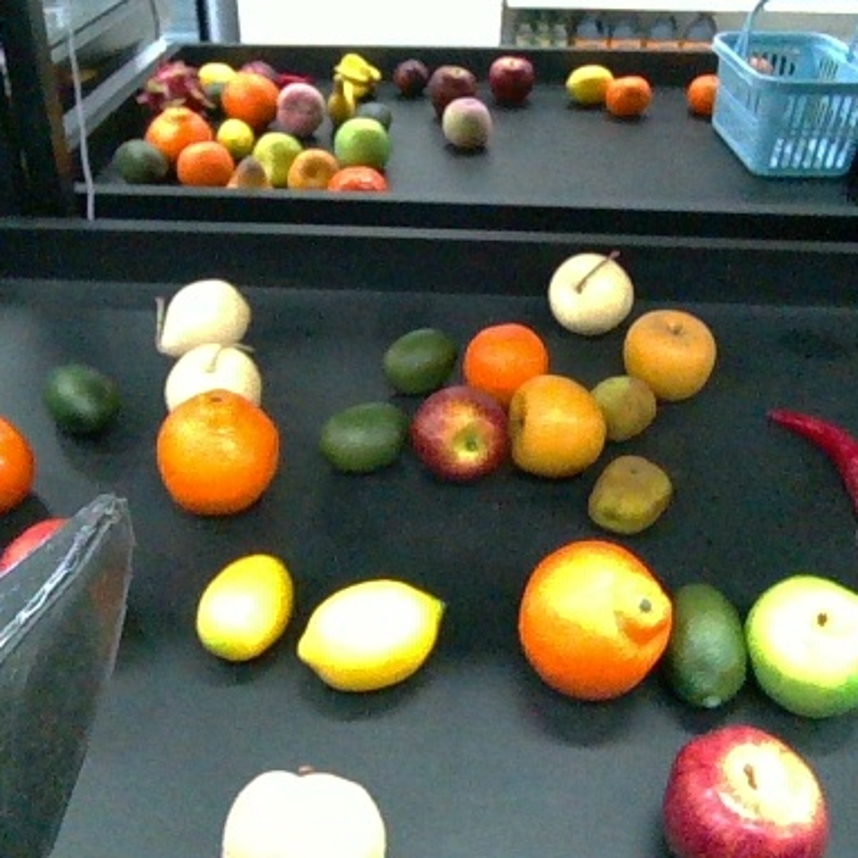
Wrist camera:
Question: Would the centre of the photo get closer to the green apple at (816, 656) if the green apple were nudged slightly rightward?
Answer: no

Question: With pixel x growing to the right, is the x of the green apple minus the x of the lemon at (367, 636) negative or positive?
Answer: positive

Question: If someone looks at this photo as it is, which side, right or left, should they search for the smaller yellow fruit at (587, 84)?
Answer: right

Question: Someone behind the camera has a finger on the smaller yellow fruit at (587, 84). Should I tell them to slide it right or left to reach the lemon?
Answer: left

